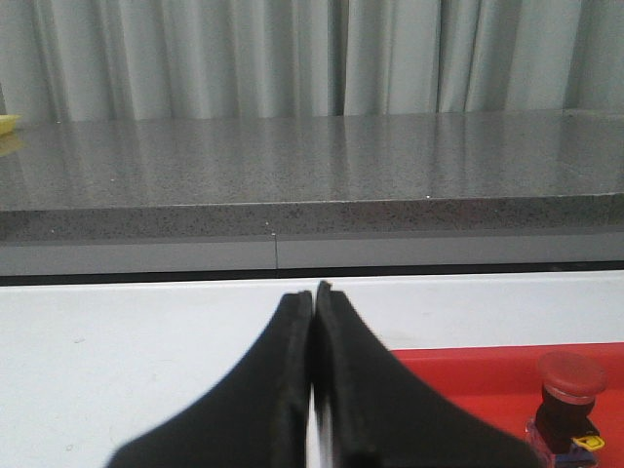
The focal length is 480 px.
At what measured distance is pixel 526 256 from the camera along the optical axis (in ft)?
1.893

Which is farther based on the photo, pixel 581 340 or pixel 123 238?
pixel 123 238

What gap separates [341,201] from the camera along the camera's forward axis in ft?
1.800

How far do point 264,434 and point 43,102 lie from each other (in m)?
1.317

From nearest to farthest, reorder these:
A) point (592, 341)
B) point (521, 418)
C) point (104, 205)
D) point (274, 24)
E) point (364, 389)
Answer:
point (364, 389) < point (521, 418) < point (592, 341) < point (104, 205) < point (274, 24)

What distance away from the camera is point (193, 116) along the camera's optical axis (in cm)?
118.5

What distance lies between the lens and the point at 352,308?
110 millimetres

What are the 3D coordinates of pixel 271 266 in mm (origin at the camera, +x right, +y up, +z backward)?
(-51, -67, -588)

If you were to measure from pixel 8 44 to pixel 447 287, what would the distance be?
1.104m

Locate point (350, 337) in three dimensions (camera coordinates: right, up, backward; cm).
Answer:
(0.7, -2.5, -9.4)

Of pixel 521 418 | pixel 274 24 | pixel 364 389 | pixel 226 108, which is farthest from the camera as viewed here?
pixel 226 108

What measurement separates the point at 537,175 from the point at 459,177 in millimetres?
100

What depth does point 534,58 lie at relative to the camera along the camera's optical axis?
1201 mm

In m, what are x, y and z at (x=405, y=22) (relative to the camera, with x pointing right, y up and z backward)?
(0.217, 0.446, -1.133)

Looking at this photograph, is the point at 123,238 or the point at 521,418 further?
the point at 123,238

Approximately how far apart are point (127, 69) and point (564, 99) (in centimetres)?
107.1

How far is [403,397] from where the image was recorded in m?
0.071

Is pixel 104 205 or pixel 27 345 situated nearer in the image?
pixel 27 345

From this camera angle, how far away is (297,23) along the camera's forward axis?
1.134 meters

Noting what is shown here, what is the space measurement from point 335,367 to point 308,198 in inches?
18.83

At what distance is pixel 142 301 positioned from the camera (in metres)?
0.539

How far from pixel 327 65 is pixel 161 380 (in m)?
0.904

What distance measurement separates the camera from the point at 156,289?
0.565 m
